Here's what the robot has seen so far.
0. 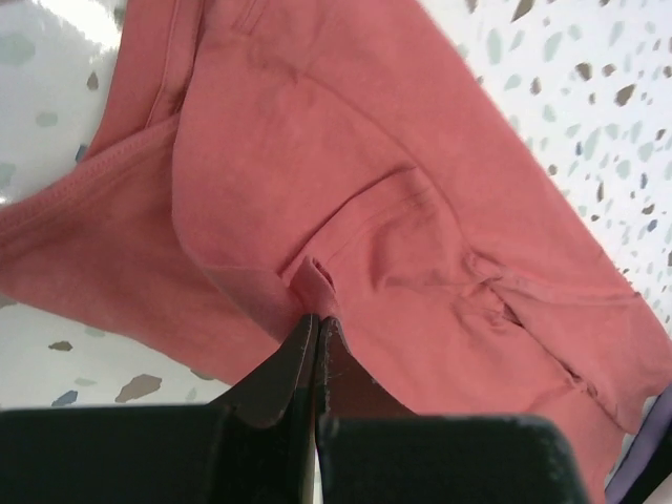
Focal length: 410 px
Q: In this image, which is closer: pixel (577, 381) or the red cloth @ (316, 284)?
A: the red cloth @ (316, 284)
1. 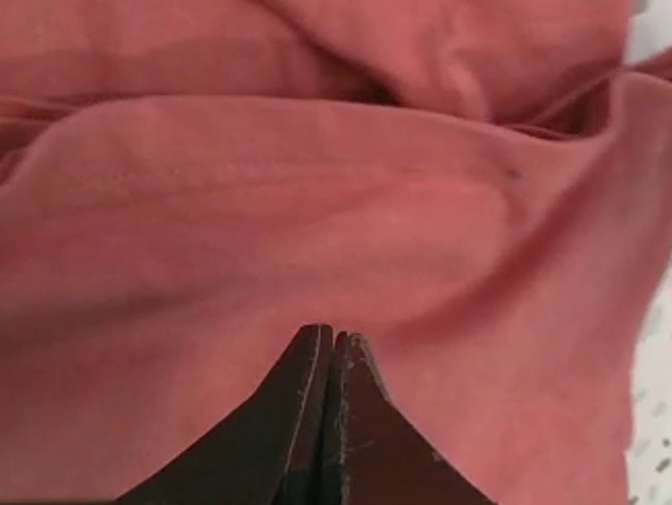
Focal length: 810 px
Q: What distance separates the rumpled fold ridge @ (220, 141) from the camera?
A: about 16.2cm
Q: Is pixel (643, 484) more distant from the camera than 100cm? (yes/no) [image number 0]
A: no
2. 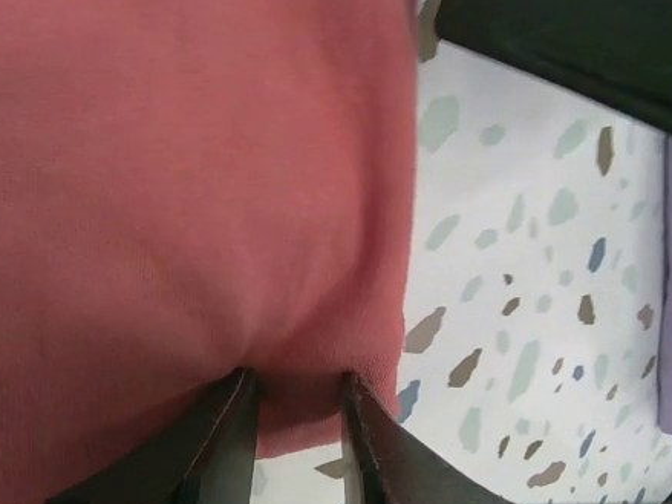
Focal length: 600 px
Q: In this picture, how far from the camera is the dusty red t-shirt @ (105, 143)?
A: about 11.1cm
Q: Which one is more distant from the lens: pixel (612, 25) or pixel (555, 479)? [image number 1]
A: pixel (555, 479)
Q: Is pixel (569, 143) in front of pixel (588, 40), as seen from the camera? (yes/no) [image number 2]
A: no
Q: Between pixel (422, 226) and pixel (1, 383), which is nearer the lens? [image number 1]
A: pixel (1, 383)
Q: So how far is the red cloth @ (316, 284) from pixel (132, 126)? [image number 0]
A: about 10.3cm
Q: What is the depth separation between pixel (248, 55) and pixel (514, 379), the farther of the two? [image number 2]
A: about 11.7cm
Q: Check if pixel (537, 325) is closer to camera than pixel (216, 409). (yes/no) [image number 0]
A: no
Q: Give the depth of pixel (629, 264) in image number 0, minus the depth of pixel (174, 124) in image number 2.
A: 28.3cm
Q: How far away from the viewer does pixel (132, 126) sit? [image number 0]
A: about 17.2cm
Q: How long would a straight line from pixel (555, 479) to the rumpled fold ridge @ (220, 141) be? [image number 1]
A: about 17.8cm
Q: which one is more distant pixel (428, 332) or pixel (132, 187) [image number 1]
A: pixel (428, 332)
